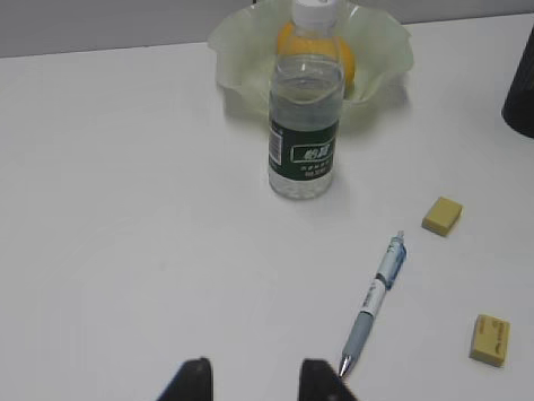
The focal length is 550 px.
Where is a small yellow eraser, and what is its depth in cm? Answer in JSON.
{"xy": [491, 333], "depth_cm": 39.2}
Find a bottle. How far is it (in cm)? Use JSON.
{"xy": [307, 79], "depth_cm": 42.2}
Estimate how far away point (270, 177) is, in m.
0.507
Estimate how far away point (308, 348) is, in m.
0.400
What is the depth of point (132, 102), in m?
0.614
